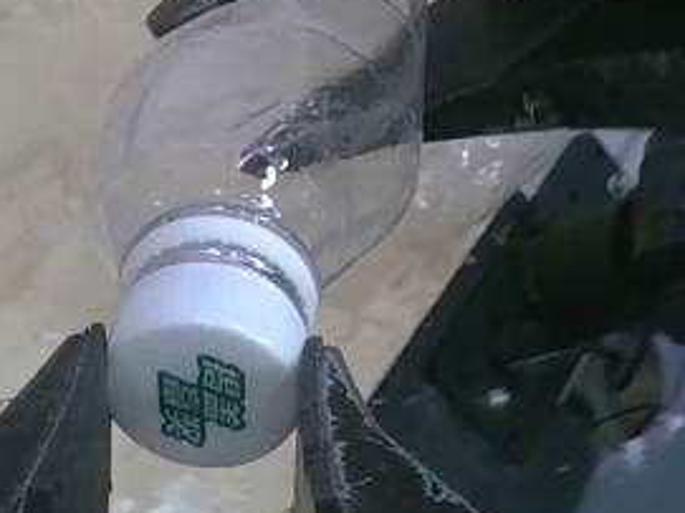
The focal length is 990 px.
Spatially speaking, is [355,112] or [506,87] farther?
[506,87]

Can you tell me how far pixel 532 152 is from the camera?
0.504 meters

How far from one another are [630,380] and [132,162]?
438 mm

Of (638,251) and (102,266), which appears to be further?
(638,251)

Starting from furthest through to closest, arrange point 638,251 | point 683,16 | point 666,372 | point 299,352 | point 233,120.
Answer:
point 666,372 → point 638,251 → point 683,16 → point 233,120 → point 299,352

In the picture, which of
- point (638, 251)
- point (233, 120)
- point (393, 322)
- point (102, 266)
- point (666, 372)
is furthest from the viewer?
point (666, 372)

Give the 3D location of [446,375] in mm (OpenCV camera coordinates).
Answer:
(47, 55, 472)

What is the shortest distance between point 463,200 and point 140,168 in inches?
12.49

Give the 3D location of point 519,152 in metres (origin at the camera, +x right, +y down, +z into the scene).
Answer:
(0.085, -0.051, 0.488)

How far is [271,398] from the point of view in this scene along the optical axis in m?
0.139

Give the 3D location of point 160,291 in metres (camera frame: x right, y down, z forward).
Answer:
(-0.026, 0.005, 0.138)

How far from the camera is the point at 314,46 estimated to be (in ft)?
0.591

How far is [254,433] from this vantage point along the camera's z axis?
0.143 m

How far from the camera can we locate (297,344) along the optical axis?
0.458 feet

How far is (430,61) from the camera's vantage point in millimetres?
232

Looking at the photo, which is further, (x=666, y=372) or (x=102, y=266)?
(x=666, y=372)

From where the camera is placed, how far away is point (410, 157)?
19.3 cm

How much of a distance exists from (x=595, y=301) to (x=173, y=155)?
1.175 ft

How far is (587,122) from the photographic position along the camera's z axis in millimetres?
214

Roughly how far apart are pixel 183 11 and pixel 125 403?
111 millimetres

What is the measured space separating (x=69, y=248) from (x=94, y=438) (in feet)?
0.918

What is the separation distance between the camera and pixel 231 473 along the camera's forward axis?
40.2 centimetres

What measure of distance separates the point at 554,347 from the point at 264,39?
0.365 m
